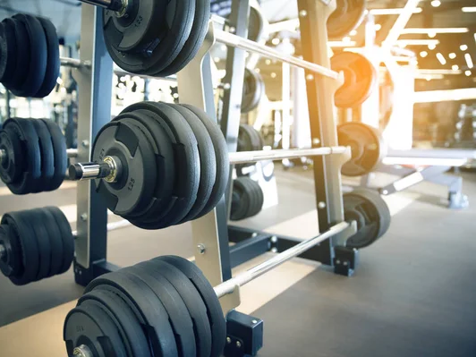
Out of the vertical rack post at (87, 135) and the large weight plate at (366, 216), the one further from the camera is the large weight plate.
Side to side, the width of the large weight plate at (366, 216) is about 0.2 metres.
